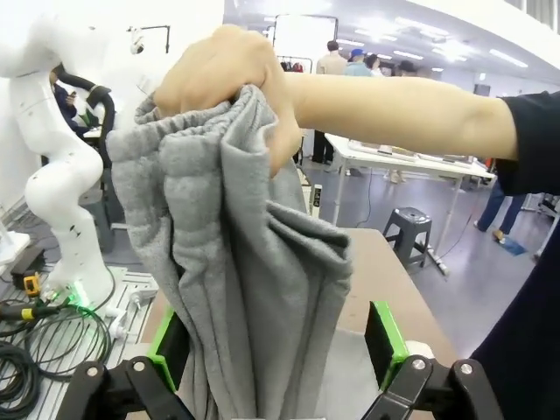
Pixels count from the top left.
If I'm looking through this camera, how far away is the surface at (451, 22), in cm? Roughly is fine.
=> about 403 centimeters
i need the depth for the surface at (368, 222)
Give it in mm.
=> about 3004 millimeters
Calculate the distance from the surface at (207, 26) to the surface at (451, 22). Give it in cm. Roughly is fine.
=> about 392 centimeters
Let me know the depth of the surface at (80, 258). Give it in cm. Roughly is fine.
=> about 68 centimeters
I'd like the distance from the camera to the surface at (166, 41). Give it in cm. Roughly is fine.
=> about 214 centimeters
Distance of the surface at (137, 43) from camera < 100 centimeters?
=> no
